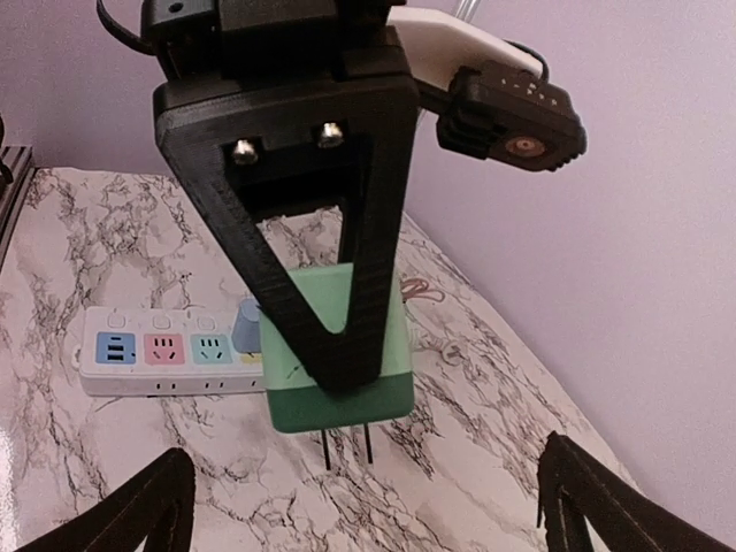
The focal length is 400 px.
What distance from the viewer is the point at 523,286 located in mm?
625

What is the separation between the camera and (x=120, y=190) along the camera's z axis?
1.638ft

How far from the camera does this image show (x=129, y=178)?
0.533 m

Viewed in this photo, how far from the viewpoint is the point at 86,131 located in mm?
523

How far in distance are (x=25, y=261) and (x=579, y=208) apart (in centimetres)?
74.3

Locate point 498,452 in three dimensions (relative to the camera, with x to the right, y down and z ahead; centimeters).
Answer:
(15.6, 19.9, 39.2)

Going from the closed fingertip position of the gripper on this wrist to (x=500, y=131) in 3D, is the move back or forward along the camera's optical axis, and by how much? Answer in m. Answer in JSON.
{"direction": "forward", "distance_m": 0.037}

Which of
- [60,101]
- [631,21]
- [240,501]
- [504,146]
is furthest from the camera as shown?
[60,101]

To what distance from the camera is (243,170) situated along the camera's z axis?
9.5 cm

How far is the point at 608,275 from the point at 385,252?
1.796 ft

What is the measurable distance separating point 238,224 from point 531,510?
41.8 cm

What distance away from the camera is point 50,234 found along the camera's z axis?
37.5 cm

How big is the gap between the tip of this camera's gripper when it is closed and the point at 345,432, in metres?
0.272

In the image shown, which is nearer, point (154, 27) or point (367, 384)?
point (154, 27)

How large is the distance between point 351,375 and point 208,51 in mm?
88

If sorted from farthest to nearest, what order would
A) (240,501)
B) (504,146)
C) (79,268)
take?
1. (79,268)
2. (240,501)
3. (504,146)

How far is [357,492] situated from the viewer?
300mm

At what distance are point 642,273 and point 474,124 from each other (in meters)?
0.497

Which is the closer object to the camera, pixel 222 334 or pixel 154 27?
pixel 154 27

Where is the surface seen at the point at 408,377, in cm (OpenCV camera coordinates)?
(1.4, 2.8, 10.5)

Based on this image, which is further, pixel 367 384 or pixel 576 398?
pixel 576 398

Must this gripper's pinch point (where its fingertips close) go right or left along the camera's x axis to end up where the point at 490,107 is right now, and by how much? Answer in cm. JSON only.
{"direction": "right", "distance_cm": 4.3}

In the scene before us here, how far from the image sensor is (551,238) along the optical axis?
585mm

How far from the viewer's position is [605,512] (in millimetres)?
61

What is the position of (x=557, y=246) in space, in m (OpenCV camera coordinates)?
(0.317, -0.042, 0.577)

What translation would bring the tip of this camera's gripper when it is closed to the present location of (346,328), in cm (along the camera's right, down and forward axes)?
(-0.4, -3.8, 0.2)

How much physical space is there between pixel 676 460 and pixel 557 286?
334 mm
